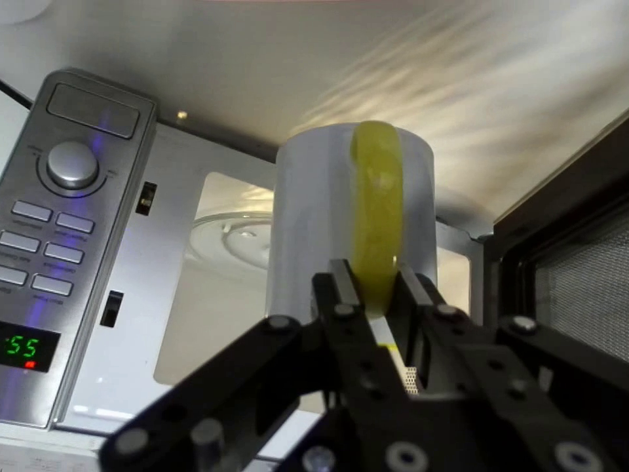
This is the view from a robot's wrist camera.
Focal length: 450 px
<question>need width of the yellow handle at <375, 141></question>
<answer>16 mm</answer>
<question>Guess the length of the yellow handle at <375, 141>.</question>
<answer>72 mm</answer>
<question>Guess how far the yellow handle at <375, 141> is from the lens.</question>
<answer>162 mm</answer>
